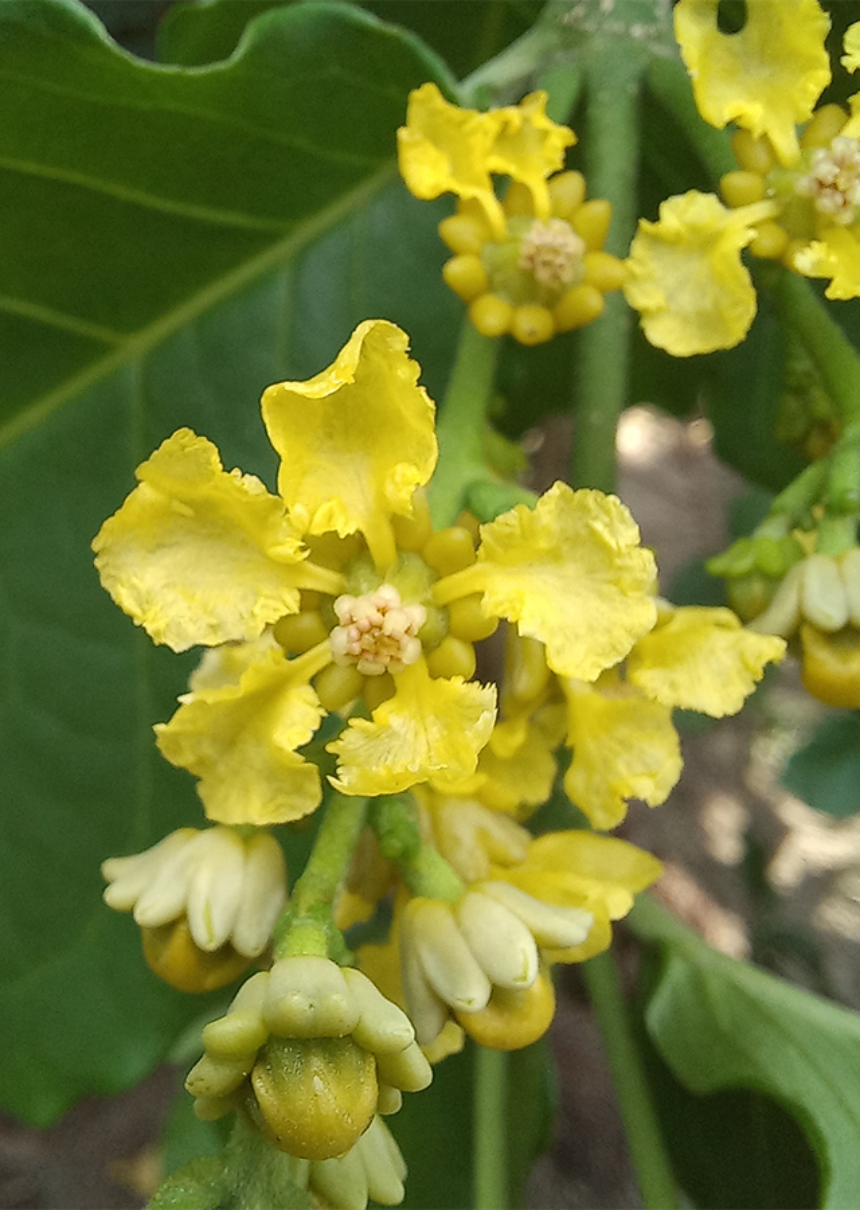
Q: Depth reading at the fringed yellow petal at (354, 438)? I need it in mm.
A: 75 mm
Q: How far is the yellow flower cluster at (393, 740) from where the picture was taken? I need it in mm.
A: 71 mm
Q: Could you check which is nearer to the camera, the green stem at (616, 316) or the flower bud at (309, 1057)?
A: the flower bud
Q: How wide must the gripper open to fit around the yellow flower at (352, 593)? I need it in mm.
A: 20 mm
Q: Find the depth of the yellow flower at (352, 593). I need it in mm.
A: 76 mm
